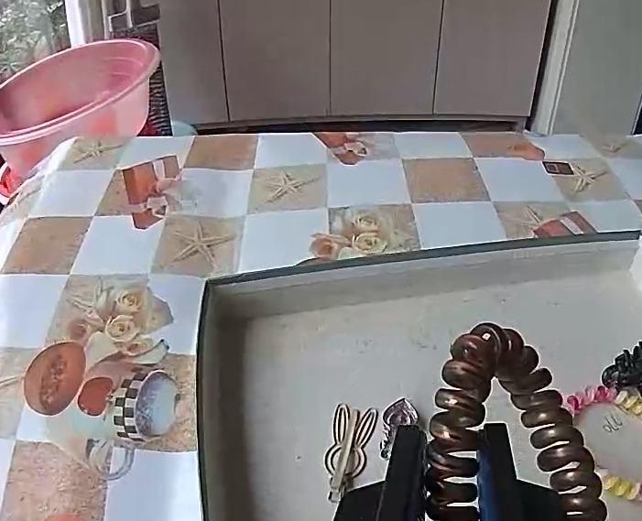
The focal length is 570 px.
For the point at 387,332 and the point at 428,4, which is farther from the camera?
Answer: point at 428,4
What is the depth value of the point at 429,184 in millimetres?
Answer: 443
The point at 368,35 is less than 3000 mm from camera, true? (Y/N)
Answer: Y
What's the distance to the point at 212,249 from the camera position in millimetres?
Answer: 398
